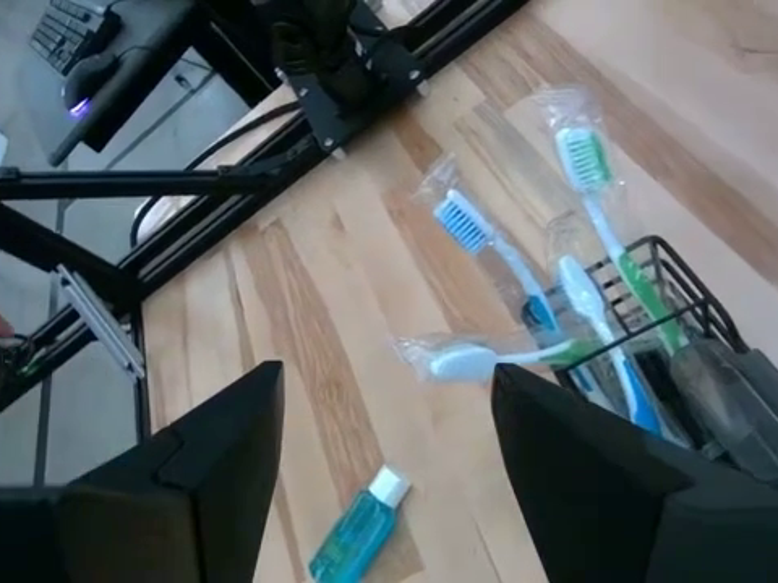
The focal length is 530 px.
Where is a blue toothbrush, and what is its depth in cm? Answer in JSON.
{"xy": [474, 234], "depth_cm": 24.1}
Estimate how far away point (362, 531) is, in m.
0.352
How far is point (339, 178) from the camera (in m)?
0.547
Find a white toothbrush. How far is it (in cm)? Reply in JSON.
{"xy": [577, 284], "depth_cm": 24.6}
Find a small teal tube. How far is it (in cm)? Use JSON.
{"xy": [376, 515], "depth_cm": 35.2}
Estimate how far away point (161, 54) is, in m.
0.866
